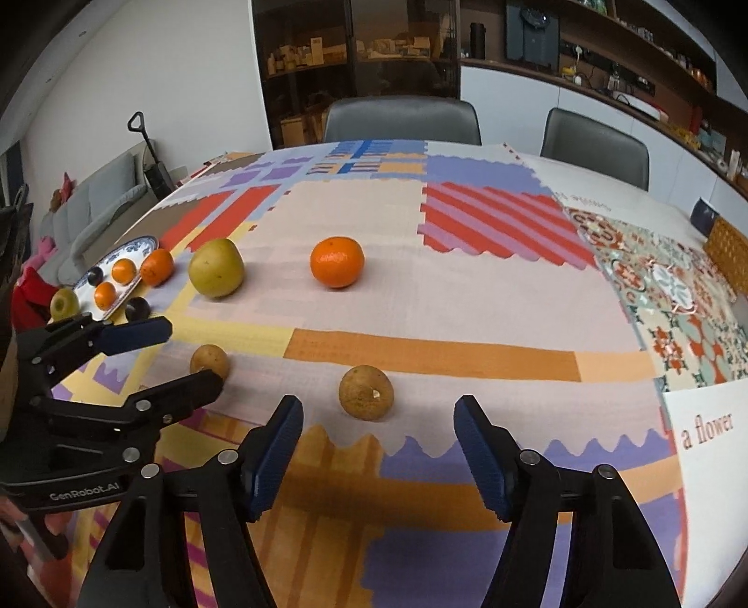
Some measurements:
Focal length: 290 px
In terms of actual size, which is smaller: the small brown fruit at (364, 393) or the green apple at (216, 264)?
small brown fruit
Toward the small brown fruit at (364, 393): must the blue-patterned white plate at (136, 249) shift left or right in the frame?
right
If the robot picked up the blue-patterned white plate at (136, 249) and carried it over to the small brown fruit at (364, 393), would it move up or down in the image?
down
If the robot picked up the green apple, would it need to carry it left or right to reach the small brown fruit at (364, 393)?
right
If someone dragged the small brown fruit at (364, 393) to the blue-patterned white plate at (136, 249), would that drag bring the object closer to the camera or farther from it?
farther
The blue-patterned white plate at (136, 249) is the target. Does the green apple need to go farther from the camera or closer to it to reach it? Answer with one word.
farther
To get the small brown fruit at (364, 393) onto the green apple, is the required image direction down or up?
up
